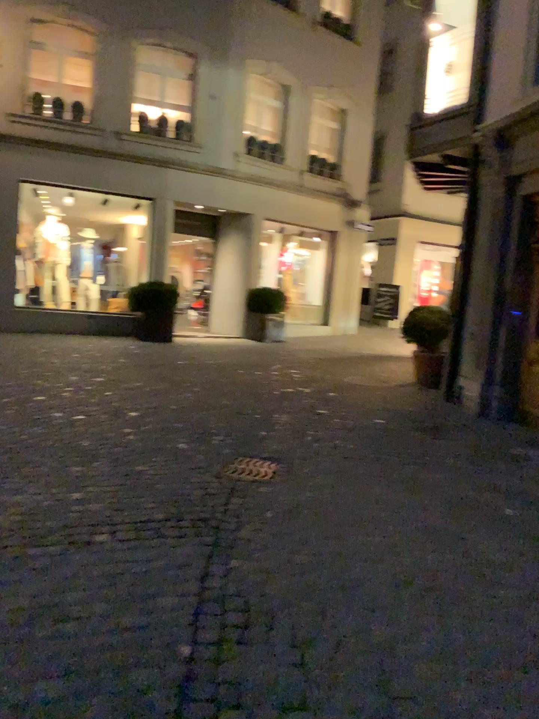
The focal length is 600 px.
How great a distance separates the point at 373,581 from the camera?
108 inches

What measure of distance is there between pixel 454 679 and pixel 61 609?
1476 millimetres

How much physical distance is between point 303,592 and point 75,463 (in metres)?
2.04

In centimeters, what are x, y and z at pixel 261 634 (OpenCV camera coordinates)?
(-3, 108, 228)

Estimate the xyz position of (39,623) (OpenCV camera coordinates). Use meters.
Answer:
(-0.85, 1.01, 2.21)

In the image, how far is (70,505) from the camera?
10.9 feet

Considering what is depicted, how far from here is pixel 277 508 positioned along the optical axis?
11.8 ft

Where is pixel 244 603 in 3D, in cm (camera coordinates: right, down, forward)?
(-10, 106, 250)

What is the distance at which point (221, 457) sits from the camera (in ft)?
15.0

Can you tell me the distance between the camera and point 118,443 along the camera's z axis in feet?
15.0

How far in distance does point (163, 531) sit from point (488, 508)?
2.04m

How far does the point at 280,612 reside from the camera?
2443 mm

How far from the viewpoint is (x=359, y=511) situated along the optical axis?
3617mm

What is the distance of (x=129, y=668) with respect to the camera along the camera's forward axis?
203 cm

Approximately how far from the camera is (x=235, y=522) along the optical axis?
3354 mm

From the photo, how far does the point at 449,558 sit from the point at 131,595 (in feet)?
5.19
